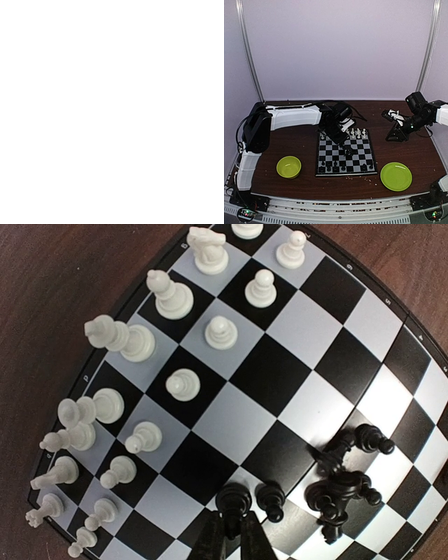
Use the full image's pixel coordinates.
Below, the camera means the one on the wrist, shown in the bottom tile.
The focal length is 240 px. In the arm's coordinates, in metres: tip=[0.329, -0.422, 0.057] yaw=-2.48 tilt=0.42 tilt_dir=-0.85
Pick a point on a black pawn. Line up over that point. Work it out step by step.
Black pawn: pixel (232, 496)
Going straight down, the gripper lands at: (233, 516)
Offset right in the picture ≈ 0.000 m
Offset up in the picture ≈ 0.003 m
Picture right, in the arm's axes = (cos(yaw), sin(yaw)) = (cos(-2.48), sin(-2.48)) = (-0.789, -0.614)
Picture up, in the arm's axes = (-sin(yaw), cos(yaw)) = (0.614, -0.789)
Move = offset right * picture right + offset up * picture up = 0.000 * (-0.789, -0.614) + 0.003 * (0.614, -0.789) = (0.002, -0.002) m
New position = tip + move = (0.329, -0.422) + (0.002, -0.002) = (0.331, -0.424) m
Distance to move = sqrt(0.002^2 + (-0.002)^2) = 0.003 m
Lined up to begin with (within 0.02 m)? 0.003 < 0.02, so yes
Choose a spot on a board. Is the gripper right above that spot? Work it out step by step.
Board: pixel (269, 374)
Going straight down, the gripper lands at: (233, 516)
Offset right in the picture ≈ 0.018 m
Offset up in the picture ≈ 0.065 m
Picture right, in the arm's axes = (cos(yaw), sin(yaw)) = (cos(-2.48), sin(-2.48)) = (-0.789, -0.614)
Picture up, in the arm's axes = (-sin(yaw), cos(yaw)) = (0.614, -0.789)
Move = offset right * picture right + offset up * picture up = 0.018 * (-0.789, -0.614) + 0.065 * (0.614, -0.789) = (0.026, -0.062) m
New position = tip + move = (0.329, -0.422) + (0.026, -0.062) = (0.355, -0.484) m
Distance to move = sqrt(0.026^2 + (-0.062)^2) = 0.067 m
Lined up (within 0.02 m)? 0.067 >= 0.02, so no
